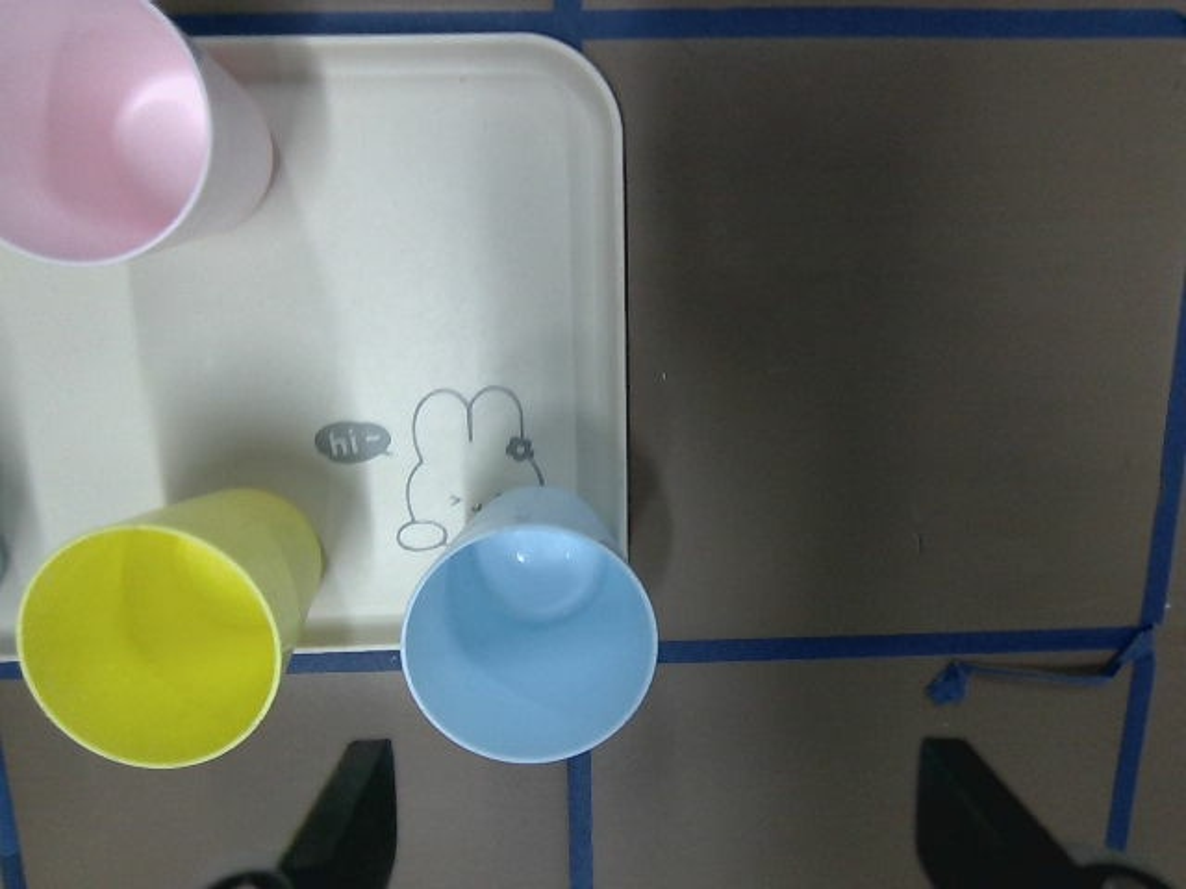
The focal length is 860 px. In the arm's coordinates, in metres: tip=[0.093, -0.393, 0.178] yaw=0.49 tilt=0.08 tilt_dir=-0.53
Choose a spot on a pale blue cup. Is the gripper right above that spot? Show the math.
Pale blue cup: at (529, 621)
Where the gripper would land: (625, 569)
Gap right in the image ≈ -0.034 m
Gap up in the image ≈ -0.043 m
Image right, in the arm's axes = (cos(yaw), sin(yaw)) = (cos(0.49), sin(0.49)) = (0.882, 0.471)
Image up, in the arm's axes = (-sin(yaw), cos(yaw)) = (-0.471, 0.882)
Move = gap right * image right + gap up * image up = -0.034 * (0.882, 0.471) + (-0.043) * (-0.471, 0.882) = (-0.010, -0.054) m
Target = tip + move = (0.093, -0.393) + (-0.010, -0.054) = (0.083, -0.447) m
Length of the move = sqrt((-0.010)^2 + (-0.054)^2) = 0.055 m
Lined up (within 0.02 m)? 0.055 >= 0.02, so no
